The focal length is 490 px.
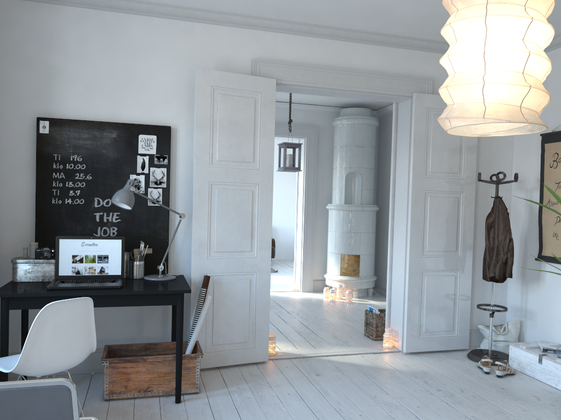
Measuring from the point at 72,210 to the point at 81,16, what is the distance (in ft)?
4.76

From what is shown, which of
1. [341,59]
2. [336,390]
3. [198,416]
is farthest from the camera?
[341,59]

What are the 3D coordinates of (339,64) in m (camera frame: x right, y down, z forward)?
(0.51, -1.33, 4.18)

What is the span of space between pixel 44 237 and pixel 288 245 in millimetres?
8149

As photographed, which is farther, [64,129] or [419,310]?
[419,310]

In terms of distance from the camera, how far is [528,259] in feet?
14.7

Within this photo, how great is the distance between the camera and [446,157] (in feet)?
14.5

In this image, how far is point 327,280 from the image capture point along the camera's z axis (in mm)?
7172

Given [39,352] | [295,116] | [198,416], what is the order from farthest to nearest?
[295,116], [198,416], [39,352]

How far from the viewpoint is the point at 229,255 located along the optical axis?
12.7 feet

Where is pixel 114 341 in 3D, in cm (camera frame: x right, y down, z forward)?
(-129, 95, 377)

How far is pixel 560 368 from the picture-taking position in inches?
142

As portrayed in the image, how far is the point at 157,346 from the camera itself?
3.56 metres

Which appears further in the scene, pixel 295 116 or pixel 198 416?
pixel 295 116

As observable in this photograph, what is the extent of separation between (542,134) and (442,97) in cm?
323

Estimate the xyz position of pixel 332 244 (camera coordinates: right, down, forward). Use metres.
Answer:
(0.76, 0.38, 7.07)

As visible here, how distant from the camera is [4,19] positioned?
348cm

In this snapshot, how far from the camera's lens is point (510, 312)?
4691mm

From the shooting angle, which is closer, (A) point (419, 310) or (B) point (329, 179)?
(A) point (419, 310)

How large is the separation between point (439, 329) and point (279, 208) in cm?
717

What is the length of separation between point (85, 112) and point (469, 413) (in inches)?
135

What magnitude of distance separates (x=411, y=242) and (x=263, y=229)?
4.49 ft

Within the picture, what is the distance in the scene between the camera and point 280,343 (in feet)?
15.1
